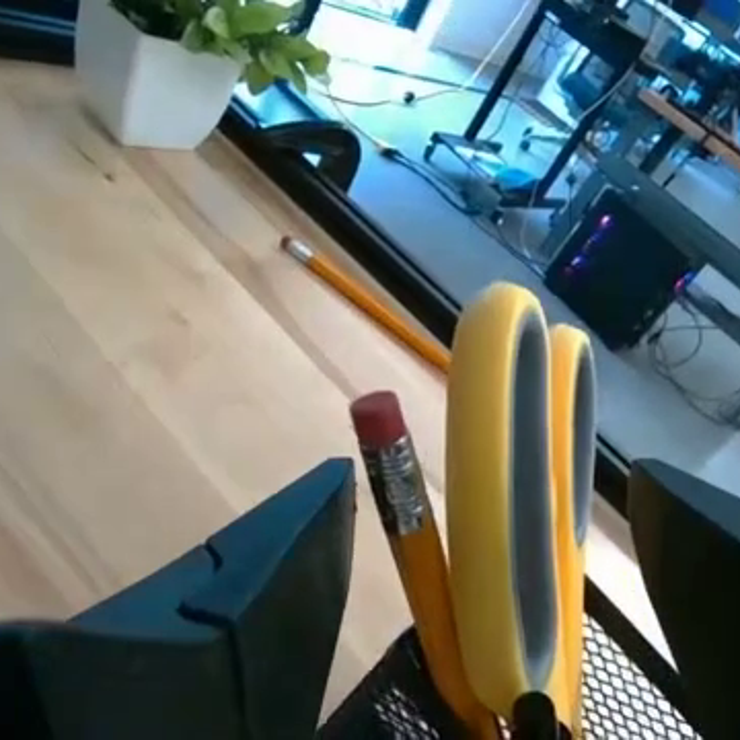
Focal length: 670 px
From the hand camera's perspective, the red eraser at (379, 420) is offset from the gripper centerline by 0.018 m up.
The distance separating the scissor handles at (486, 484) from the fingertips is 0.023 m.
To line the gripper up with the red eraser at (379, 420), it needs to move 0.019 m to the left.
